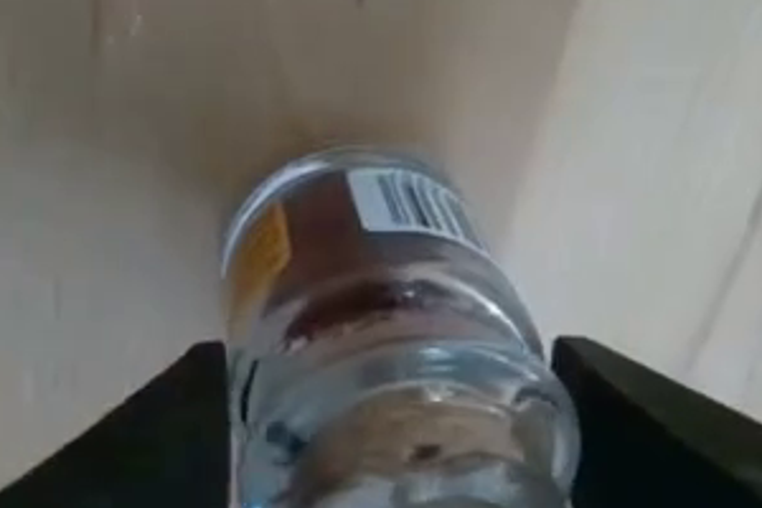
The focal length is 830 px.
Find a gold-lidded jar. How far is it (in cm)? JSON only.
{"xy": [405, 425], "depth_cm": 7.8}
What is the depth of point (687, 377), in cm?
16.4
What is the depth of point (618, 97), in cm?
13.1
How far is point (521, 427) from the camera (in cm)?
8.1
